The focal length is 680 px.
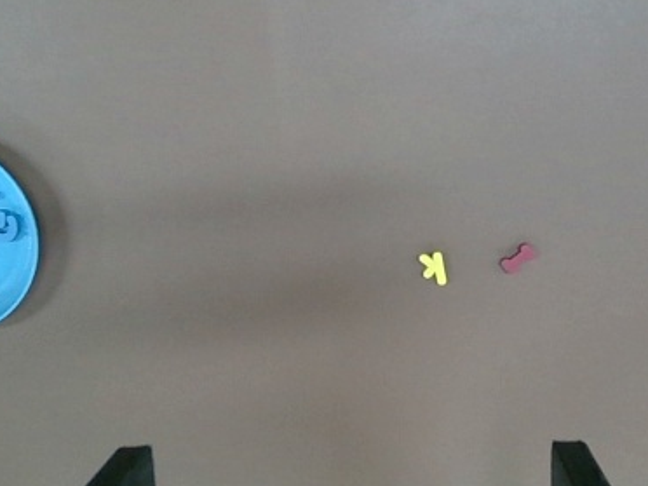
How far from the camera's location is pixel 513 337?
66.3 cm

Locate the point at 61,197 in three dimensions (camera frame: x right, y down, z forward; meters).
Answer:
(-0.253, -0.045, 0.684)

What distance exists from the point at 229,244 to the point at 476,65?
11.54 inches

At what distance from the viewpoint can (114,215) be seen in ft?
2.238

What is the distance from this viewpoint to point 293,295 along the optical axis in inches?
26.78

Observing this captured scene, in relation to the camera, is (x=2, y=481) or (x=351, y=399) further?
(x=2, y=481)

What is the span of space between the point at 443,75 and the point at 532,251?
190 millimetres

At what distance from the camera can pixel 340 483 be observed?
2.388 ft

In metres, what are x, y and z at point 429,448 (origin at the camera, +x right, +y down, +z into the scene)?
(0.111, 0.214, 0.706)

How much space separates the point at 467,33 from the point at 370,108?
0.112 metres

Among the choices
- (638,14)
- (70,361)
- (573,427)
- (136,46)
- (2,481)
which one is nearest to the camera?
(638,14)

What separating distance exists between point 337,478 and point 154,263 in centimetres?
29.4

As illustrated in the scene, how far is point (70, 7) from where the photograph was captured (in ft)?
2.087

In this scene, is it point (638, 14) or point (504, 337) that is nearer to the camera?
point (638, 14)

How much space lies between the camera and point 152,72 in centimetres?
64.1

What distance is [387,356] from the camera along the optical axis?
685mm

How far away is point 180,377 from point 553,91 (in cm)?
46.7

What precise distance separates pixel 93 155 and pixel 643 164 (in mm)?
525

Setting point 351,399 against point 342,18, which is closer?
point 342,18

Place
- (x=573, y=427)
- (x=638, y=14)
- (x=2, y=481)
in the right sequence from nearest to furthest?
1. (x=638, y=14)
2. (x=573, y=427)
3. (x=2, y=481)

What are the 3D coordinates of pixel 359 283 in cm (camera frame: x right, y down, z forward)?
(3.6, 3.9, 66.9)

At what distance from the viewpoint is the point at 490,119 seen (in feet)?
2.009

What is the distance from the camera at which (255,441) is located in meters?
0.727
